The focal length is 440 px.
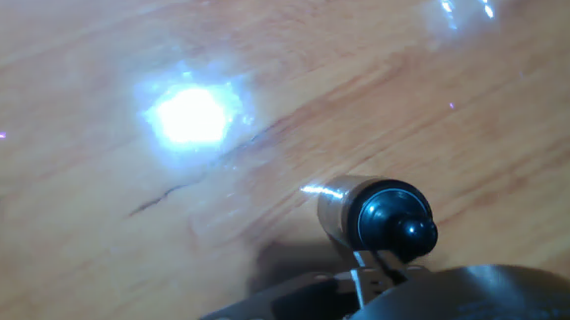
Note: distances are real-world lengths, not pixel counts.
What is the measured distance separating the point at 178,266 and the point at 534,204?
0.362m

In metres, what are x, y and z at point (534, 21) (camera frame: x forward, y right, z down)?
(0.460, 0.262, -0.146)

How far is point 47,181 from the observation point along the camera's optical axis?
0.396 meters

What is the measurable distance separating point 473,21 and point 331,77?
6.34 inches

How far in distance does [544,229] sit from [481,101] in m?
0.149

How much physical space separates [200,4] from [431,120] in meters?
0.250

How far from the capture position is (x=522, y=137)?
45.5cm

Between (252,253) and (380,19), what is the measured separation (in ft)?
0.852

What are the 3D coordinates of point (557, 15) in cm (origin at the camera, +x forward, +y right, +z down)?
(46.4, 28.8, -15.3)

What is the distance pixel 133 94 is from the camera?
408mm

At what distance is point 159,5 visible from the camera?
1.354ft

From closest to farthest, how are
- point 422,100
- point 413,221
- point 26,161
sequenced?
point 413,221
point 26,161
point 422,100

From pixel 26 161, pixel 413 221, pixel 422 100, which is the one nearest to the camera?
pixel 413 221

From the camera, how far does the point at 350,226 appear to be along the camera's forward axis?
0.315m

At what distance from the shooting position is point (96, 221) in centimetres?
40.0

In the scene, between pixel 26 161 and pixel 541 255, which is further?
pixel 541 255

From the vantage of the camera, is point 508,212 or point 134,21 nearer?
point 134,21

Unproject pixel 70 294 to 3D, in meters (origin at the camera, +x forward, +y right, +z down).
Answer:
(0.396, -0.186, 0.117)

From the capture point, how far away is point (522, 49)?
457 millimetres

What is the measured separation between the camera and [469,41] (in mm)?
450

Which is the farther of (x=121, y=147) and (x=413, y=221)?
(x=121, y=147)

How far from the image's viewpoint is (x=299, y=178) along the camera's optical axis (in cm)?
42.5

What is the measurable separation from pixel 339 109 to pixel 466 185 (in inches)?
5.97
